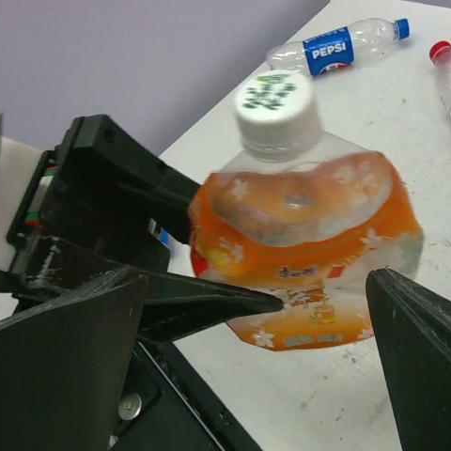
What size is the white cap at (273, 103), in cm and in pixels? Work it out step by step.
True size ~ 2.9 cm
Edge pixels: (266, 72), (286, 152)
Size in pixels = sqrt((286 - 266)**2 + (152 - 72)**2) = 82 px
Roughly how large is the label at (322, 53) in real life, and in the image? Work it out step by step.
True size ~ 7.3 cm
Edge pixels: (306, 58), (350, 45)
Size in pixels = sqrt((350 - 306)**2 + (58 - 45)**2) = 46 px
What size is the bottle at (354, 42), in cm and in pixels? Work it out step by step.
True size ~ 23.1 cm
Edge pixels: (269, 67), (407, 28)
Size in pixels = sqrt((407 - 269)**2 + (67 - 28)**2) = 143 px
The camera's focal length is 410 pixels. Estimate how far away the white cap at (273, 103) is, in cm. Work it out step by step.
Distance from the camera = focal length * true size / size in pixels = 410 * 2.9 / 82 = 14.5 cm
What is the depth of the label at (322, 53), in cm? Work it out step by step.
Distance from the camera = focal length * true size / size in pixels = 410 * 7.3 / 46 = 65.1 cm
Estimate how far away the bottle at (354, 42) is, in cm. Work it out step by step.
Distance from the camera = focal length * true size / size in pixels = 410 * 23.1 / 143 = 66.2 cm
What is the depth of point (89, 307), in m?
0.104
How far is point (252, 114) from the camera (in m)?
0.138
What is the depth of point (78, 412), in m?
0.098
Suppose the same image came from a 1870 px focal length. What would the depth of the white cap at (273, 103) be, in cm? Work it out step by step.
Distance from the camera = focal length * true size / size in pixels = 1870 * 2.9 / 82 = 66.1 cm
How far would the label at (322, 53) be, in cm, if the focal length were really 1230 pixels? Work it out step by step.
Distance from the camera = focal length * true size / size in pixels = 1230 * 7.3 / 46 = 195.2 cm
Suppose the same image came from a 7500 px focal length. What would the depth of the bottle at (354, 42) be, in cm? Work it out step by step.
Distance from the camera = focal length * true size / size in pixels = 7500 * 23.1 / 143 = 1211.5 cm
